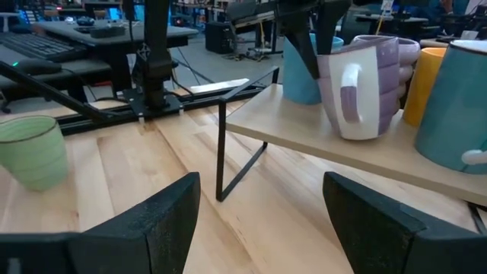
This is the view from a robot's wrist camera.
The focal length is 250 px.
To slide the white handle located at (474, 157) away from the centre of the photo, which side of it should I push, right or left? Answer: left
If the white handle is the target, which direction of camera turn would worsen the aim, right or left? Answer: left
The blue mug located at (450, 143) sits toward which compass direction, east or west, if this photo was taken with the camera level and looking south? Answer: west
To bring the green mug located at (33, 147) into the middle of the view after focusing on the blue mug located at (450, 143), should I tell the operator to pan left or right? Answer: left
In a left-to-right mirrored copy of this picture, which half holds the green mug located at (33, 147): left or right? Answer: right
